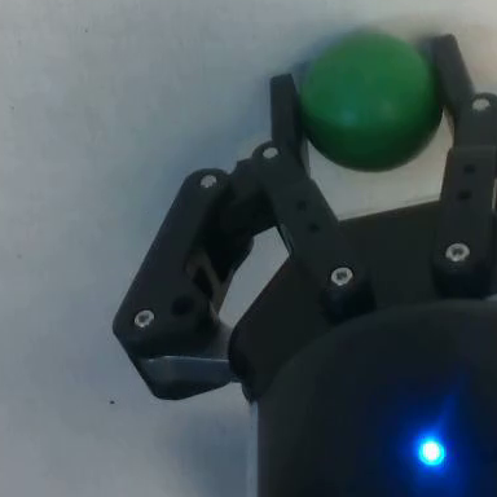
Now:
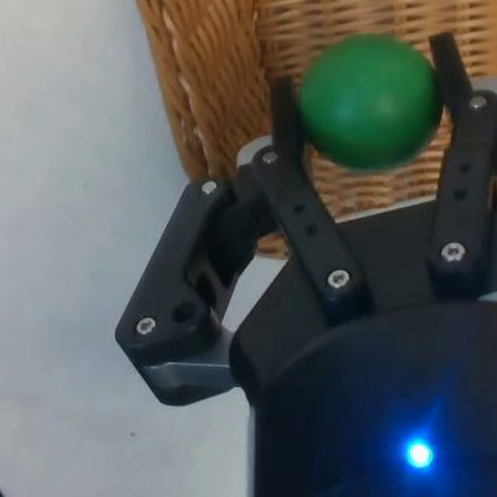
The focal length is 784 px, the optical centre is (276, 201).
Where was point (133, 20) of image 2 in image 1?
out of view
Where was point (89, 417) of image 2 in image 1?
out of view
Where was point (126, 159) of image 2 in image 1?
out of view
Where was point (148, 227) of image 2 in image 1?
out of view
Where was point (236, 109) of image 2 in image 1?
out of view
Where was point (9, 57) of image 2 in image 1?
out of view
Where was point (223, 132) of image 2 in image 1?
out of view
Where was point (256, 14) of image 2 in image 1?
out of view
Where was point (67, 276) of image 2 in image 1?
out of view
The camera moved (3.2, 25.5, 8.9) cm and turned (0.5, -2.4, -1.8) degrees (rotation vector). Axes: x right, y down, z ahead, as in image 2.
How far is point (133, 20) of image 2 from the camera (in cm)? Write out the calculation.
Same point in image 1: out of view, so can't triangulate
Depth by eye ~ 35.1 cm
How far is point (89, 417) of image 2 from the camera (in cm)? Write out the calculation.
Same point in image 1: out of view, so can't triangulate
Depth by eye ~ 53.9 cm
